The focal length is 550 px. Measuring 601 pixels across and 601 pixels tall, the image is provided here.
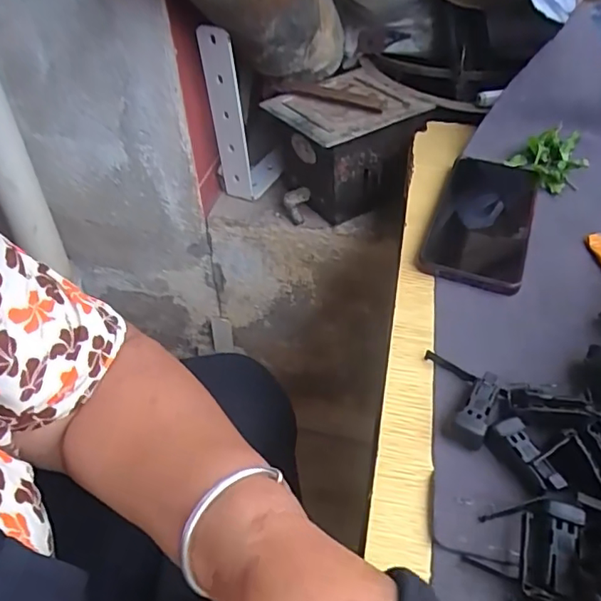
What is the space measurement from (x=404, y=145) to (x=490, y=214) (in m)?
0.177

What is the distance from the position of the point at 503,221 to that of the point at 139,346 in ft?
1.679

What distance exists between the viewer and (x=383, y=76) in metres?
0.629

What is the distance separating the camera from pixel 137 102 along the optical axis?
560 mm

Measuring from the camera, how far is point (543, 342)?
39.2 centimetres

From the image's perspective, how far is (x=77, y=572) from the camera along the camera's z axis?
0.271 metres

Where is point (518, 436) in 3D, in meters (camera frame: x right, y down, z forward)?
(0.122, 0.076, 0.311)

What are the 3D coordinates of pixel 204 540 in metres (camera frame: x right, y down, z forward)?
(-0.042, 0.104, 0.240)

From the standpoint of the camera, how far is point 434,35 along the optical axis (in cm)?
64.8

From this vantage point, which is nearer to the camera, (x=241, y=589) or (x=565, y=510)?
(x=241, y=589)

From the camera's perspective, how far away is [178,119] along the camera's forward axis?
562mm

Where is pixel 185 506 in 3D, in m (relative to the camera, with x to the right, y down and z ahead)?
(-0.052, 0.093, 0.249)

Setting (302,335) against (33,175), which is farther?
(302,335)

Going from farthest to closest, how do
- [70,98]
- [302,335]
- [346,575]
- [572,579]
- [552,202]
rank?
[302,335] > [70,98] > [552,202] > [572,579] > [346,575]

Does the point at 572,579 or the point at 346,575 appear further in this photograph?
the point at 572,579

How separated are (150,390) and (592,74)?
1.690ft

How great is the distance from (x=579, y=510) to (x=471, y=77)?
465mm

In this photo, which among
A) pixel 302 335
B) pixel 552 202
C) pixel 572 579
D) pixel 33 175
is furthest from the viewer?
pixel 302 335

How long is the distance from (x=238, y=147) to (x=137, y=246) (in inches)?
7.33

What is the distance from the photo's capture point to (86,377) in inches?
12.28

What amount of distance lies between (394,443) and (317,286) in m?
0.373

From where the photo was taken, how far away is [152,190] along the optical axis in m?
0.627

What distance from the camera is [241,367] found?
0.453m
